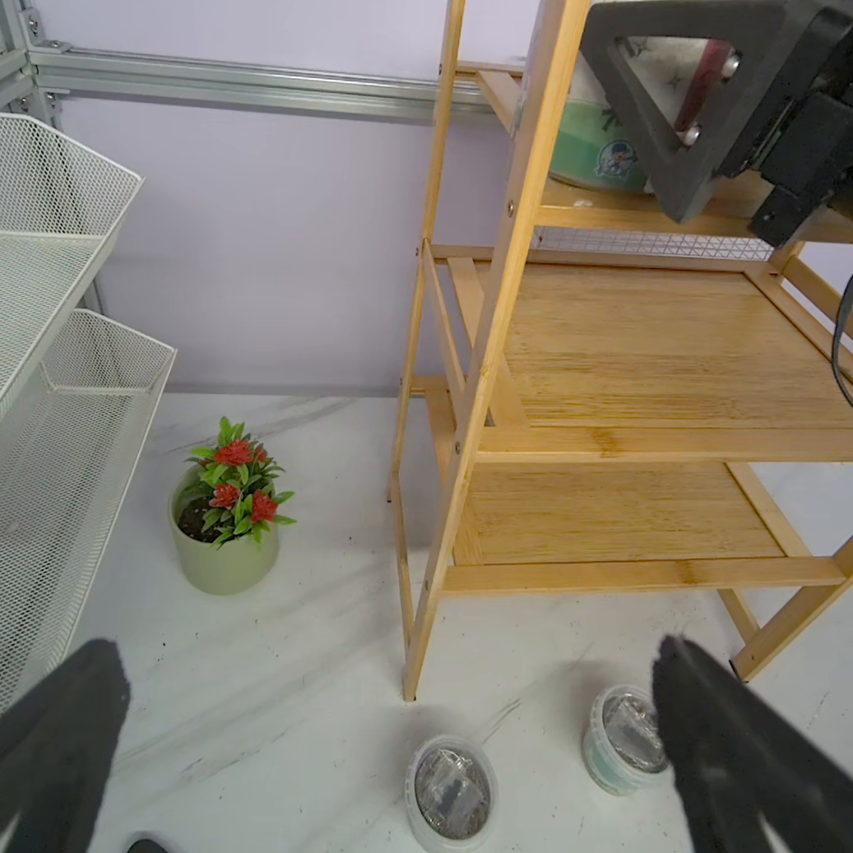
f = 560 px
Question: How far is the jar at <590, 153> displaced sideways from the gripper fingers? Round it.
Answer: right 8 cm

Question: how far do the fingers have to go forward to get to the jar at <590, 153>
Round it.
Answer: roughly 18 cm

